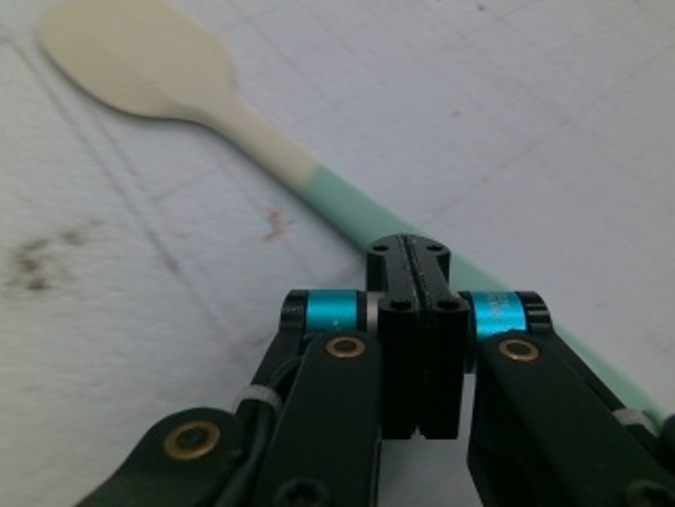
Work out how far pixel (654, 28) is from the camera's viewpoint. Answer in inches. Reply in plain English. The camera sees pixel (654, 28) at a depth of 6.8 inches.
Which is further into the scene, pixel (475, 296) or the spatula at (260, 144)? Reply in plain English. Of pixel (475, 296) and the spatula at (260, 144), the one with the larger depth is the spatula at (260, 144).
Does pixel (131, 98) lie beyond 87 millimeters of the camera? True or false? True.
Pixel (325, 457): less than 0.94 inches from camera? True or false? False.
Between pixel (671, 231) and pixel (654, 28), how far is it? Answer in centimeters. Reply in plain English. Taking depth into account, pixel (654, 28) and pixel (671, 231) are 9.7 centimeters apart.
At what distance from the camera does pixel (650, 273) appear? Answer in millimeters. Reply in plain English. From where the picture was taken, pixel (650, 273) is about 122 millimeters away.
